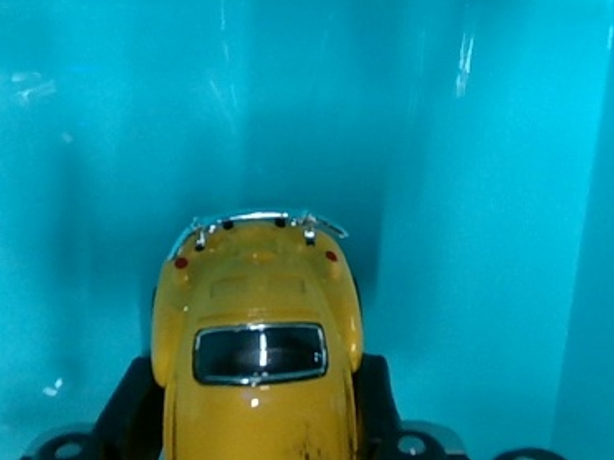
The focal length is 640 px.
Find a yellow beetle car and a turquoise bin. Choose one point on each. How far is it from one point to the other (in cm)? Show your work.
Yellow beetle car: pixel (255, 321), depth ≈ 12.6 cm
Turquoise bin: pixel (477, 4), depth ≈ 16.7 cm
Difference across the image ≈ 9.0 cm
Depth difference = 16.7 - 12.6 = 4.1 cm
Straight-line distance = √(difference across the image² + depth difference²) = √(9.0² + 4.1²) = 9.9 cm
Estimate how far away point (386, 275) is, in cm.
17.7
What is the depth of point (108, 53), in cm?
14.4
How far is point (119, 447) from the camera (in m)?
0.123
